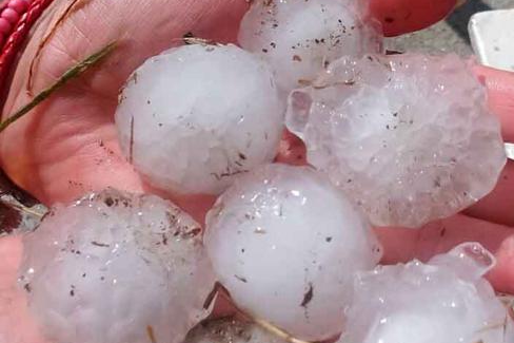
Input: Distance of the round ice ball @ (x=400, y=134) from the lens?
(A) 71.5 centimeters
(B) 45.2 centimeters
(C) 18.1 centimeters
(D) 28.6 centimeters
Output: D
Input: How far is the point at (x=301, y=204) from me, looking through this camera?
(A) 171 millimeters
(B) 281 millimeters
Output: B
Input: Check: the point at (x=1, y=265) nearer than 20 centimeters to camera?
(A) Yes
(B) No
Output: B
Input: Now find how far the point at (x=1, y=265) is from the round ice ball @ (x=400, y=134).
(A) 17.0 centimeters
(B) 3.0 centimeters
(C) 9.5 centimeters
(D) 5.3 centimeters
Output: C
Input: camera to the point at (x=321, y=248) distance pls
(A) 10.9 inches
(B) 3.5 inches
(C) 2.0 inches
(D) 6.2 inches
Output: A
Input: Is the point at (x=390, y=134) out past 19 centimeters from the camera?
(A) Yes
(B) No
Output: A
